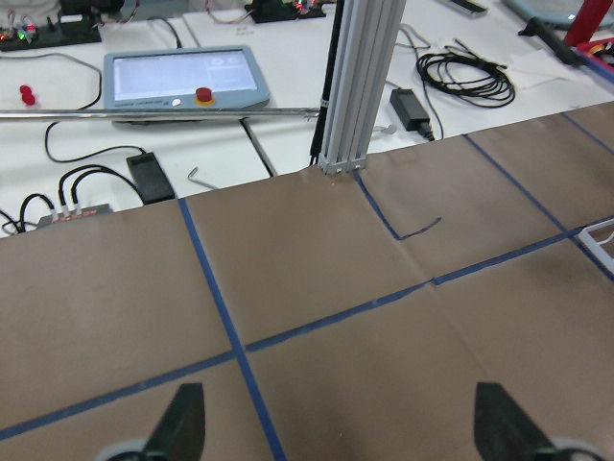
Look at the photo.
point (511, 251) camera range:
55.9 cm
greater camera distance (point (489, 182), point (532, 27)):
point (532, 27)
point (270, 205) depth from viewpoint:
56.1 cm
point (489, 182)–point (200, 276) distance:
41.5 cm
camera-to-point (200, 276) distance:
49.5 cm
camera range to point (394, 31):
50.7 cm
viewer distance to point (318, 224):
55.2 cm
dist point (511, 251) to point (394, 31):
30.3 cm
